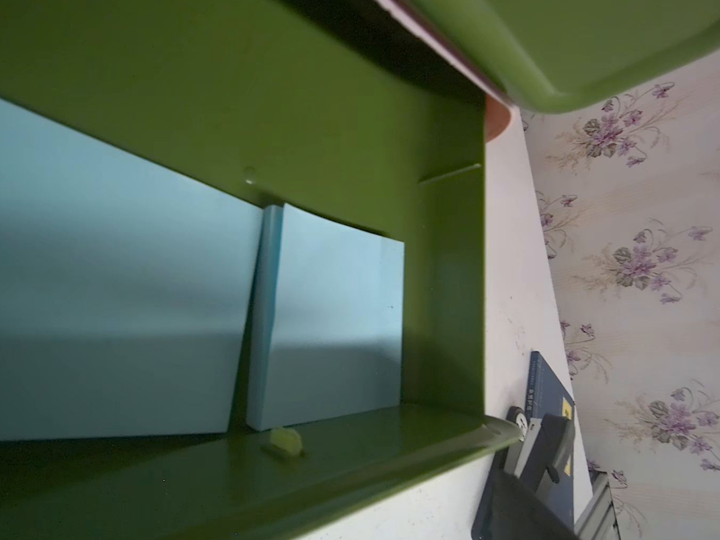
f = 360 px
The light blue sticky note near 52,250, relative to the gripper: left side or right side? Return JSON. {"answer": "left"}
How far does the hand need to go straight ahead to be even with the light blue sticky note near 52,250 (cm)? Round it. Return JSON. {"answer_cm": 4}
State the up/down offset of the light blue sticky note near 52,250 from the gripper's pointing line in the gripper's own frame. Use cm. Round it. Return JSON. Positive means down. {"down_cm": -5}
